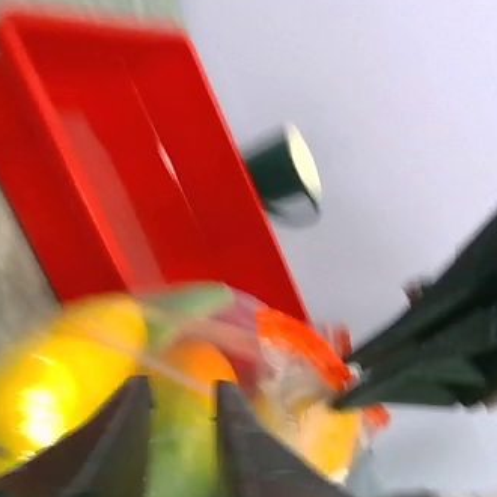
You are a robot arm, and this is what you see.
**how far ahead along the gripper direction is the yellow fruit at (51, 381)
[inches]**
Around 2.2 inches forward.

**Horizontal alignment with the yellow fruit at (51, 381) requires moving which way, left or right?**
Left, I think.

